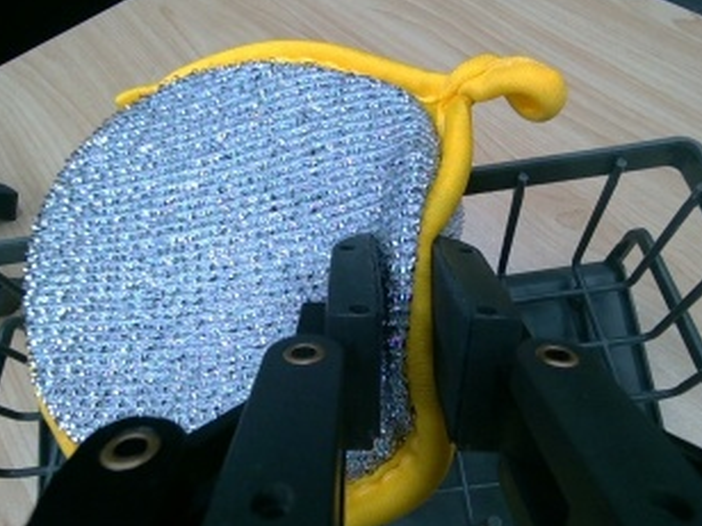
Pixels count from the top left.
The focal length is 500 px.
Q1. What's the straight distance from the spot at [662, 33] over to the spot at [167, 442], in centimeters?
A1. about 36.4 cm

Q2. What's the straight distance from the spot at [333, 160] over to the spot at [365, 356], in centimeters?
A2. about 4.6 cm

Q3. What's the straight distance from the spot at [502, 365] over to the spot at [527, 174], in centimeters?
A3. about 8.8 cm

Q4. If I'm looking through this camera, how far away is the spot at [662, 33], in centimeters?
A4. about 30.1 cm

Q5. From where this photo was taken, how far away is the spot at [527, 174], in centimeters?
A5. about 14.4 cm

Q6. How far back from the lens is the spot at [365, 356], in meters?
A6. about 0.072 m

